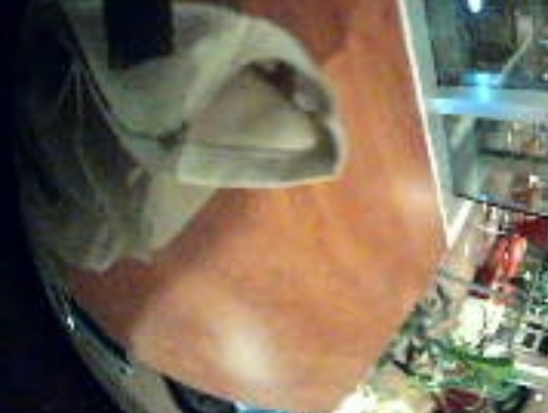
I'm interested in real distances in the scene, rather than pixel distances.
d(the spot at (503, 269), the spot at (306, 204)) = 4912mm
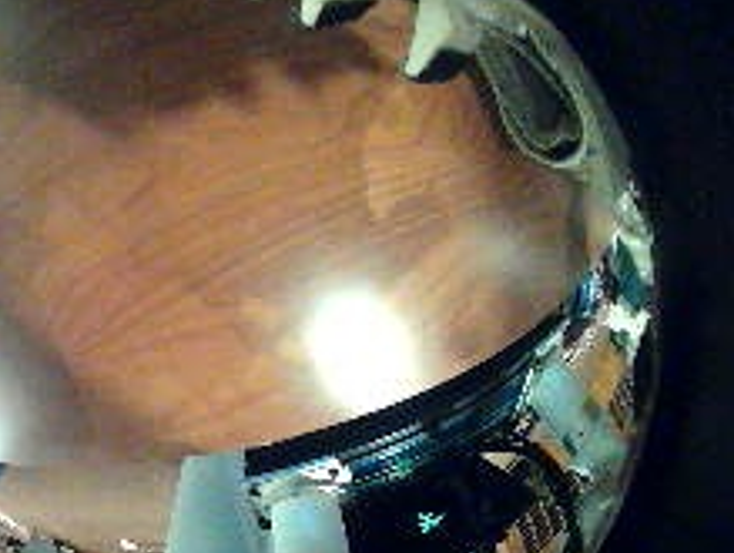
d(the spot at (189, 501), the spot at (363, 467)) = 833mm
